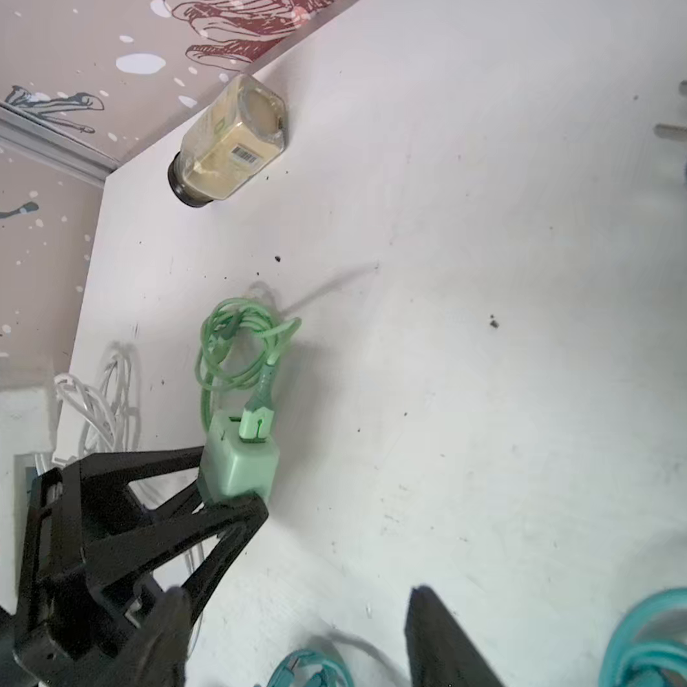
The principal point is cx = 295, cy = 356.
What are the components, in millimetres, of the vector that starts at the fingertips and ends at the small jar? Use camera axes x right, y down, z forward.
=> (-40, -193, 203)
